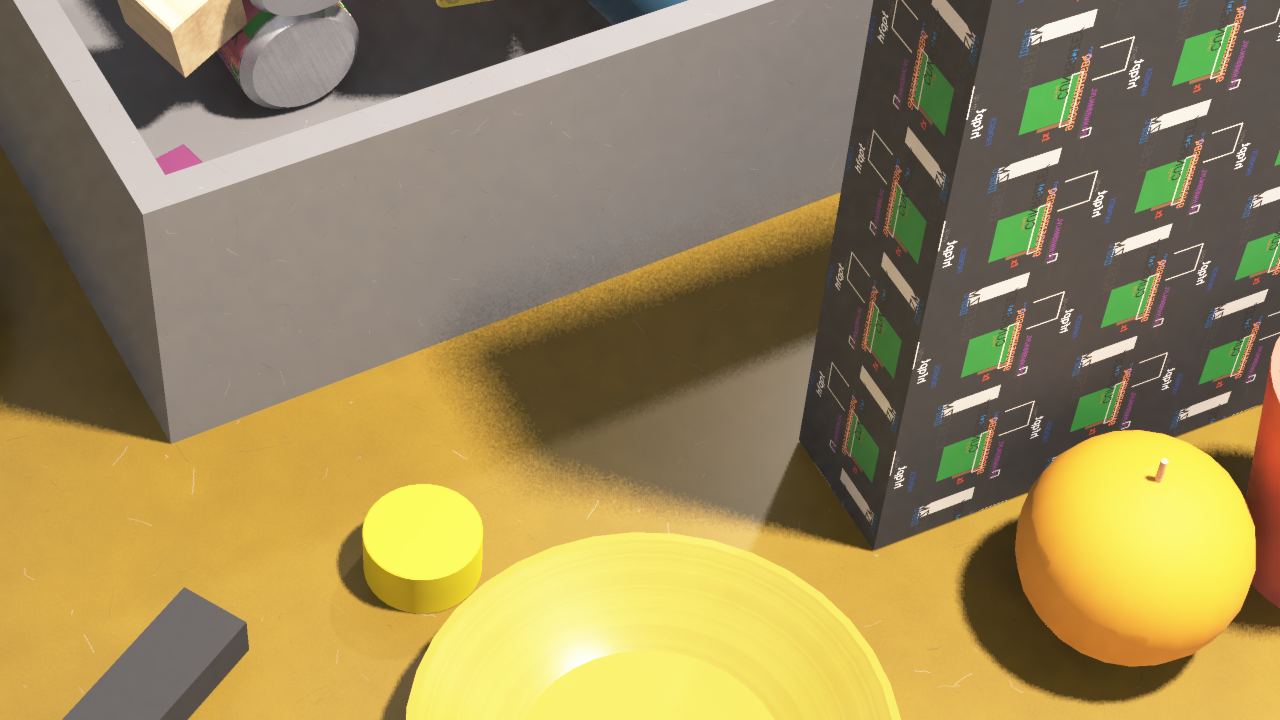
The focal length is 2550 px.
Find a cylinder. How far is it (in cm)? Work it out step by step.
Position in the image: (422, 548)
Edge pixels: (422, 484), (422, 612)
Apparent size = 612 - 484 = 128 px
Real size: about 4.6 cm
Distance from the camera = focal length * real size / apparent size = 2550 * 4.6 / 128 = 91.6 cm
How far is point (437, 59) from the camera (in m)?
1.07
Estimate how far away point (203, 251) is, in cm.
86.8
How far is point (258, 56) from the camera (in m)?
1.01
